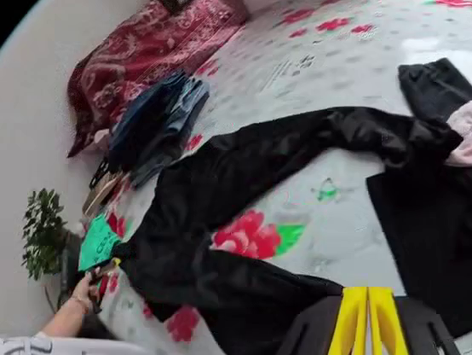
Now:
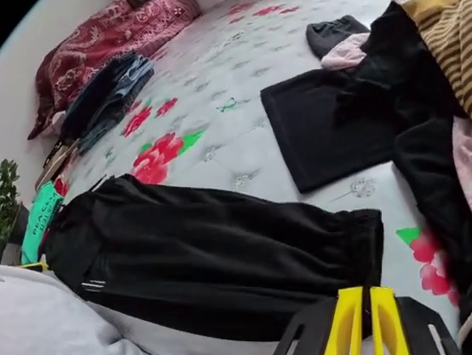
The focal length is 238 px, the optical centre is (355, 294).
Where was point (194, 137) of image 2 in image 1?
[293, 233]
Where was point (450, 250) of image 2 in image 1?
out of view
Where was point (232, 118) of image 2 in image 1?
[336, 214]
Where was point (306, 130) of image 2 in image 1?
[430, 265]
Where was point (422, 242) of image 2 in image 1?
out of view
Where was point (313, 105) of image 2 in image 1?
[433, 225]
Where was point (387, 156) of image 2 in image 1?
out of view
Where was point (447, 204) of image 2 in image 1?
out of view
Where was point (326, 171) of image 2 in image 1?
[453, 324]
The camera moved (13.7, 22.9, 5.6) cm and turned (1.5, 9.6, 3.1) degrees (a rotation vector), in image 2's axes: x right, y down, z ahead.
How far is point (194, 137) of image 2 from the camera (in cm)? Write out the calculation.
Same point in image 1: (293, 233)
Lens distortion: too large to triangulate
Estimated depth ~ 37.1 cm
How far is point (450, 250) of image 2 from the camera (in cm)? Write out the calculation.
Same point in image 1: out of view, so can't triangulate
Estimated depth ~ 27.3 cm
